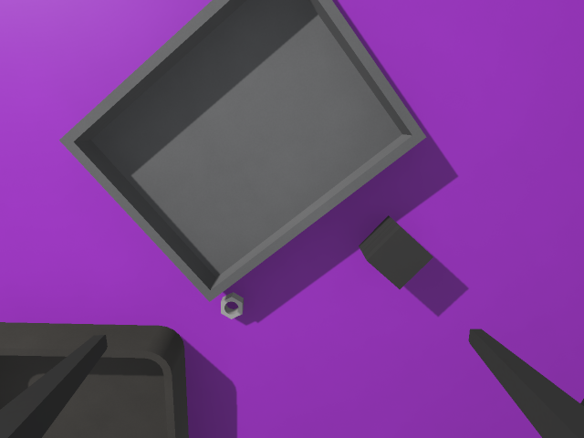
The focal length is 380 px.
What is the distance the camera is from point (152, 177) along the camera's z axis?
0.214m

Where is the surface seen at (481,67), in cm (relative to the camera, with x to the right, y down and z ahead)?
(10.1, -8.0, 20.4)

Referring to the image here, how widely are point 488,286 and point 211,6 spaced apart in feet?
0.718

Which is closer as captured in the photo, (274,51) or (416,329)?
(274,51)

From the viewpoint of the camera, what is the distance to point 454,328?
0.242 m

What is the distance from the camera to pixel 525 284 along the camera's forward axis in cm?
23.5

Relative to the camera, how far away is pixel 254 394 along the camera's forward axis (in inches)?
9.98

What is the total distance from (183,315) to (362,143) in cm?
14.9

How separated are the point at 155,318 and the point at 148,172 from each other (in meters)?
0.092

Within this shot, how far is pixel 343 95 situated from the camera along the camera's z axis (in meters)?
0.204

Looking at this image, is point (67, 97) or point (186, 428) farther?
point (186, 428)

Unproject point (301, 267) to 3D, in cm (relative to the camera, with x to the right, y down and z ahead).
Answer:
(0.6, 2.9, 23.2)

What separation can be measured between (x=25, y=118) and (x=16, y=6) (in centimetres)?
5.5

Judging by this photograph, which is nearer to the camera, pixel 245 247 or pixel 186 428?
pixel 245 247

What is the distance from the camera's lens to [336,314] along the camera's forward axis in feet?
0.786

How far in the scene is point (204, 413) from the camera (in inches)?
10.12

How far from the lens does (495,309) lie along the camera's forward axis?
240mm
